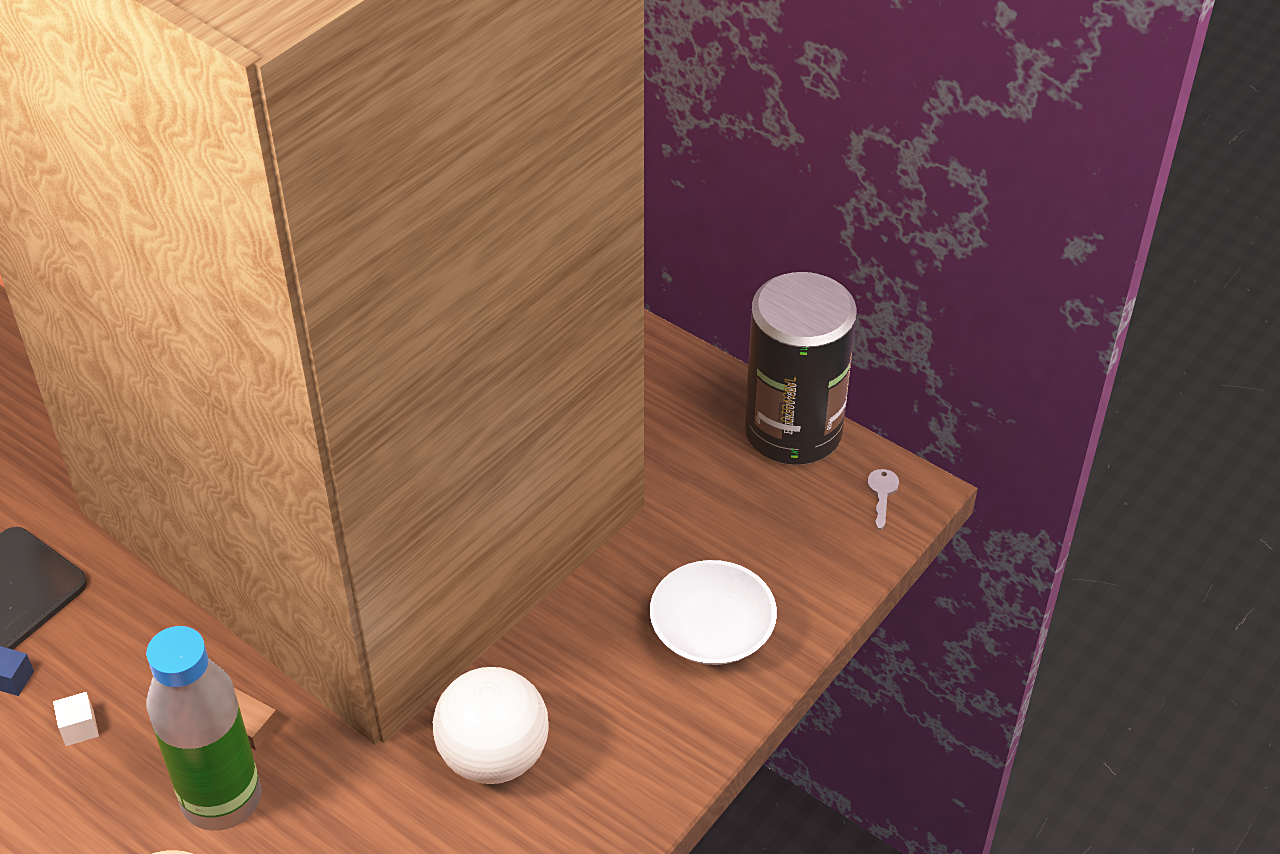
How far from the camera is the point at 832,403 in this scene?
1266 mm

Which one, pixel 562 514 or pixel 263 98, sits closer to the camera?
pixel 263 98

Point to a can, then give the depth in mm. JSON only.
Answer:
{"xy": [799, 367], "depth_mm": 1230}

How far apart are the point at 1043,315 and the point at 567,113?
54.1 cm

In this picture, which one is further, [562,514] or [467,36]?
[562,514]

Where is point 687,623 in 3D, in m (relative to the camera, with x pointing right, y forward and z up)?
(0.029, 1.216, -0.122)

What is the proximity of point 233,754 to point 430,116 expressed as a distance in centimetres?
39.6

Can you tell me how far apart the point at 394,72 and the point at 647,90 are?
687 mm

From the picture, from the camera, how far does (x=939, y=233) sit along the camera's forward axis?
1.420 m

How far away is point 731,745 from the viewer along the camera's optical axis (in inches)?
45.77

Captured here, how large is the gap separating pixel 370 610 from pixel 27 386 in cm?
41.5

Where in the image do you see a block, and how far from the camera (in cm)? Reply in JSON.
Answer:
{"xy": [75, 719], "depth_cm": 115.2}

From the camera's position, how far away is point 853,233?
147.8 cm

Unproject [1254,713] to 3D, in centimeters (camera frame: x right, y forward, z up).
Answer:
(66.6, 212.7, -31.1)

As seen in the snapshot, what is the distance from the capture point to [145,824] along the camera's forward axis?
1.128 meters

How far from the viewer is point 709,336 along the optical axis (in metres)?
1.673

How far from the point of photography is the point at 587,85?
980 mm

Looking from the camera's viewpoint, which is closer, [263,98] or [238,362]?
[263,98]

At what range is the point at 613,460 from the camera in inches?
47.76
